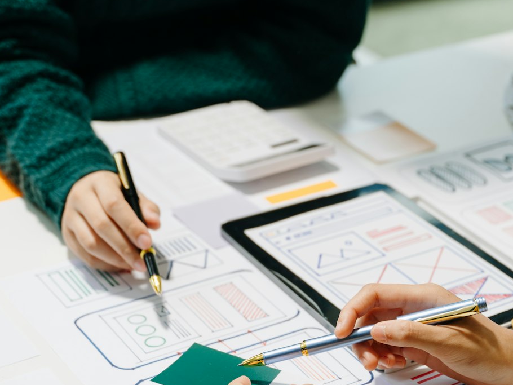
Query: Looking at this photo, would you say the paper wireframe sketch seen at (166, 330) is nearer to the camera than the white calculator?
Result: yes
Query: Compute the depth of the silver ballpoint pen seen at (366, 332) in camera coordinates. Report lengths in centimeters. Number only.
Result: 67.3
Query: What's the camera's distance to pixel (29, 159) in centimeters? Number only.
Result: 82.2
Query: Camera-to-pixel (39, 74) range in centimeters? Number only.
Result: 87.0
